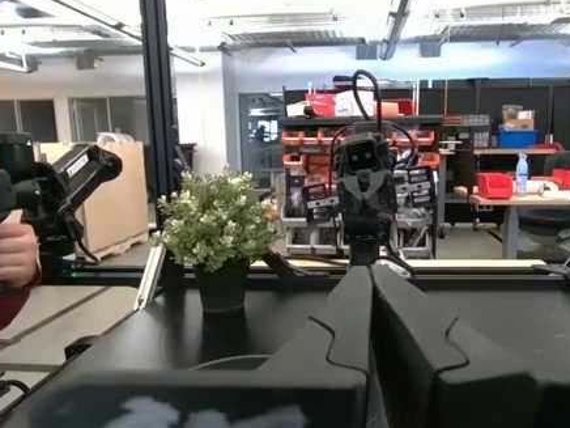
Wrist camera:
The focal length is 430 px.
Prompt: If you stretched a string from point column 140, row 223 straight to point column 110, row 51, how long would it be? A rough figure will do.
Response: 2.2 meters.

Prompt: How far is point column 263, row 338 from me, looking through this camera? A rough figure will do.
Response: 0.6 meters.

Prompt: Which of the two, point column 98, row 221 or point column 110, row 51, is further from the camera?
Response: Point column 110, row 51.

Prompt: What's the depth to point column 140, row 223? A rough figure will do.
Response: 4.2 meters.

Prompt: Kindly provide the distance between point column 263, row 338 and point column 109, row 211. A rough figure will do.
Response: 3.6 meters.

